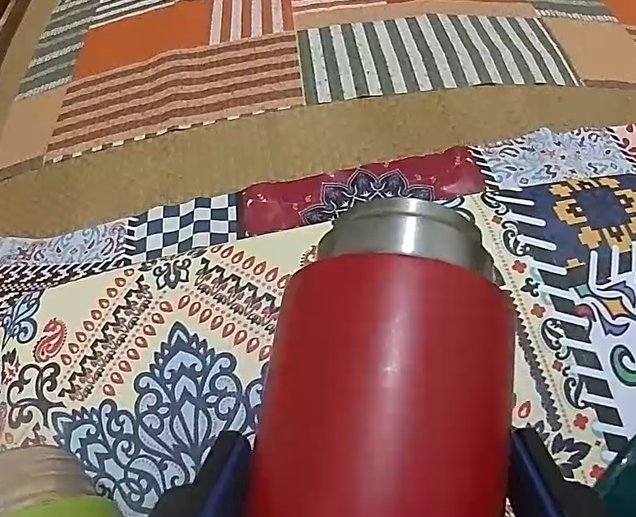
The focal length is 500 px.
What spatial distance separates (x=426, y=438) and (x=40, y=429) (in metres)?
0.139

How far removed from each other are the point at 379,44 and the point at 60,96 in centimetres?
36.9

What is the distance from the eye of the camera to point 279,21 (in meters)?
0.528

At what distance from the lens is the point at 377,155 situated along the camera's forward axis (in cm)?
42.0

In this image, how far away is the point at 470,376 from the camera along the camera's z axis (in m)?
0.093

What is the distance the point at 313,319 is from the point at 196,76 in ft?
1.511

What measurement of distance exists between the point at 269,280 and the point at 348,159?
27.1 cm

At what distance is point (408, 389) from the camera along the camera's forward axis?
8.9 cm

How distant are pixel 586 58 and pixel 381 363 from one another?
1.762 feet

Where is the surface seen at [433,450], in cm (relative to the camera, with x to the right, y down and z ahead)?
(2.1, 3.5, 8.5)

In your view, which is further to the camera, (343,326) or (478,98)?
(478,98)

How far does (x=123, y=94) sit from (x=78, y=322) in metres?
0.404

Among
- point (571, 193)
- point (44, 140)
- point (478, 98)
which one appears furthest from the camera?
point (44, 140)

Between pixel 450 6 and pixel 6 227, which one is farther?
pixel 450 6

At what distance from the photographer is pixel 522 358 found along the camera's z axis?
14.6 cm

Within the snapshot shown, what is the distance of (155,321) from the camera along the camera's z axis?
16.7 cm

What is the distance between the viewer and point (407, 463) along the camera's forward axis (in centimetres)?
8.3

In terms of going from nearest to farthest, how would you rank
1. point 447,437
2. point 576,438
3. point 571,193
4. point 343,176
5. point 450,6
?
point 447,437, point 576,438, point 571,193, point 343,176, point 450,6

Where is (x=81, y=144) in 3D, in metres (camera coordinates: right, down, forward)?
(-0.246, -0.121, 0.467)

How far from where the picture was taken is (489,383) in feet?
0.311

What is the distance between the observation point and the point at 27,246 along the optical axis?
40.1 cm

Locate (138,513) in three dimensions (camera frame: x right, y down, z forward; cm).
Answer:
(-5.9, 7.7, 13.4)
